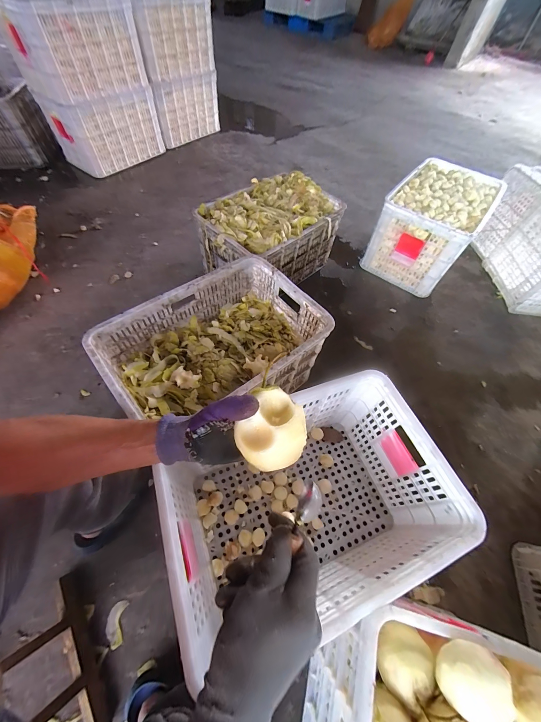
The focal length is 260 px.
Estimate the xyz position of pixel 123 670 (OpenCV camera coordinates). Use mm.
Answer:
(-299, 629, 537)

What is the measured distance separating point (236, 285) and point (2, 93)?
1.77m

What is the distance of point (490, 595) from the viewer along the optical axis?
0.67m

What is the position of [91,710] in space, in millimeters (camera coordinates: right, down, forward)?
(-342, 667, 504)

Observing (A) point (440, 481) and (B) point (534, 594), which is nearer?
(A) point (440, 481)

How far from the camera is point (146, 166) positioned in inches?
61.79

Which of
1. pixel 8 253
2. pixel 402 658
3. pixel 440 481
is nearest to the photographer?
pixel 402 658

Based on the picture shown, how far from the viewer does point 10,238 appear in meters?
0.92

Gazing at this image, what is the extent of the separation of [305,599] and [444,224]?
45.55 inches

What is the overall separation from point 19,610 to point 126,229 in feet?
4.50

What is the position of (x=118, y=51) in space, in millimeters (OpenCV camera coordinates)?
(-708, -1439, 1227)

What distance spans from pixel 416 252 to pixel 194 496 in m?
1.17

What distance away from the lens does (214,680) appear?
0.18 meters

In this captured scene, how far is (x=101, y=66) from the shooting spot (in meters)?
1.28

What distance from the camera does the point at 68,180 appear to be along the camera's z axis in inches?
60.90

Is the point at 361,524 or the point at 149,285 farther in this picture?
the point at 149,285

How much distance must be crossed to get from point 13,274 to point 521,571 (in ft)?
5.87

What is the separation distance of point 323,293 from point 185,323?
645 mm

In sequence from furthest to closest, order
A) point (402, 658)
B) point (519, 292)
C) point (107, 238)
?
1. point (107, 238)
2. point (519, 292)
3. point (402, 658)

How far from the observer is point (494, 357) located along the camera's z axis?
3.373 feet

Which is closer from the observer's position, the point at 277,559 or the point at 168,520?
the point at 277,559

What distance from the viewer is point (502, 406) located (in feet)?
3.05

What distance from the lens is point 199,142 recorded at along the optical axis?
1.77 meters
